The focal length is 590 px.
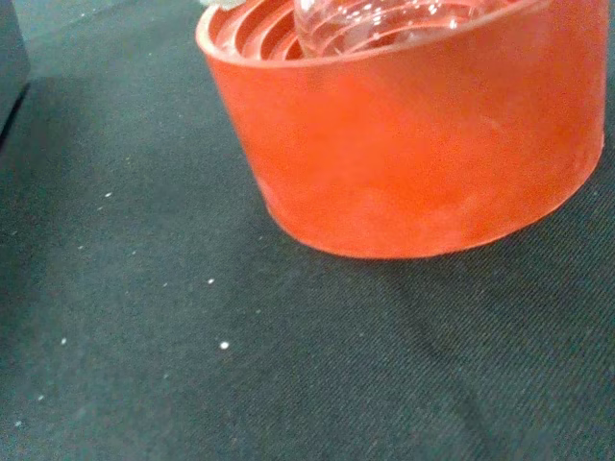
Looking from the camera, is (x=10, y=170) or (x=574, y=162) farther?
(x=10, y=170)

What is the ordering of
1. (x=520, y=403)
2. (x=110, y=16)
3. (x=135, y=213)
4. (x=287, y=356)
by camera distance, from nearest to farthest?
(x=520, y=403) < (x=287, y=356) < (x=135, y=213) < (x=110, y=16)

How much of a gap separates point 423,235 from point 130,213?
0.096 metres

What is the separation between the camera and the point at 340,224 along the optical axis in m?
0.134

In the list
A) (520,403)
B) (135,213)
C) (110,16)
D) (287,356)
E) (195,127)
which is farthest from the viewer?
(110,16)

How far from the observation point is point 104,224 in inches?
7.13

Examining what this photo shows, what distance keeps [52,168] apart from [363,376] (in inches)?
6.38

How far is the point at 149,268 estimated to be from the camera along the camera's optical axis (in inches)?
6.20

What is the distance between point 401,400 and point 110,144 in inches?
6.46

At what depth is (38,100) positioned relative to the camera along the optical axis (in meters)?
0.285

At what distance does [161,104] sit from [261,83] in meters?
0.135

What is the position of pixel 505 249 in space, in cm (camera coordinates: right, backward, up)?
(4.2, -12.8, -0.4)

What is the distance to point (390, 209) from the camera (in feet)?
0.414

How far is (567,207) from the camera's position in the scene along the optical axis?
132 millimetres

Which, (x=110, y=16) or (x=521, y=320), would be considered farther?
(x=110, y=16)

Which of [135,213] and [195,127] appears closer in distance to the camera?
[135,213]

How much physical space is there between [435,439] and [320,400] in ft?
0.074

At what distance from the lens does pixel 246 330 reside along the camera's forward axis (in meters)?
0.130

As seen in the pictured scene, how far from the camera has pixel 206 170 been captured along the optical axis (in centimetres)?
19.0

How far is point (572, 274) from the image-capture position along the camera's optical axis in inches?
4.64

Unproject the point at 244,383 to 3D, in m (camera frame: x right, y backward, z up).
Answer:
(-0.013, -0.118, -0.031)

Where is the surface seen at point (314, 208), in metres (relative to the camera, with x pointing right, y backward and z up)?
(0.001, -0.135, 0.005)

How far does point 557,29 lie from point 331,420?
8.3 centimetres
